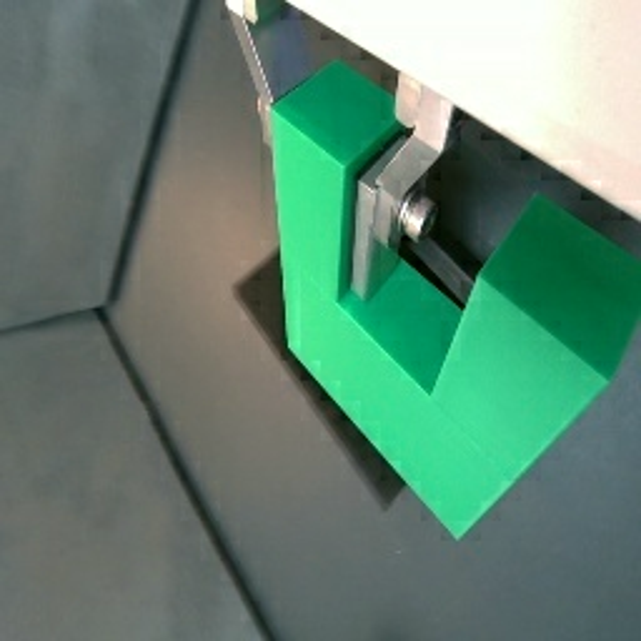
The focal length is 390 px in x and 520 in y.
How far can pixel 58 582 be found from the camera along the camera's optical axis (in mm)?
286

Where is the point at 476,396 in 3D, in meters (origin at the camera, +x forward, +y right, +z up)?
(0.111, 0.047, -0.016)

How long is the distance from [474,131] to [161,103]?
238 millimetres

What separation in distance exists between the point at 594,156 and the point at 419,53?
33 mm

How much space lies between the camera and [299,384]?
201mm

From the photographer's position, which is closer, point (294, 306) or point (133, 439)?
point (294, 306)

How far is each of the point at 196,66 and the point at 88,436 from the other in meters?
0.240

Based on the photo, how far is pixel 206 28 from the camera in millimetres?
273

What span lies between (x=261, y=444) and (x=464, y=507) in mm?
156

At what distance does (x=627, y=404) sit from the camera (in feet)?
0.511

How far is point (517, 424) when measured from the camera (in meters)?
0.105

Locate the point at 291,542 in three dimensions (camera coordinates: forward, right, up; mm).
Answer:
(260, -15, -111)

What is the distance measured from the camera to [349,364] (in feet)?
0.516

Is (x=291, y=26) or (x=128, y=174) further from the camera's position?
(x=128, y=174)

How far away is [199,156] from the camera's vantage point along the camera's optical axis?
286 mm

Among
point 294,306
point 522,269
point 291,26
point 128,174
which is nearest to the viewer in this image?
point 522,269

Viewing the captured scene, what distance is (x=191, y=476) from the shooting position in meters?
0.314

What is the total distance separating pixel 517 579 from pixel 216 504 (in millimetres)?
208

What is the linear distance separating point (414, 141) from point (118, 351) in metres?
0.332

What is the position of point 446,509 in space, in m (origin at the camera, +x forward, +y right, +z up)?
(0.155, 0.053, -0.057)

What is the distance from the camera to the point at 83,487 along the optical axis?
0.310 m

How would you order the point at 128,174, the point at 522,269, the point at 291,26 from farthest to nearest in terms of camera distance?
1. the point at 128,174
2. the point at 291,26
3. the point at 522,269

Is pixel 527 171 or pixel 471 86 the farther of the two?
pixel 527 171
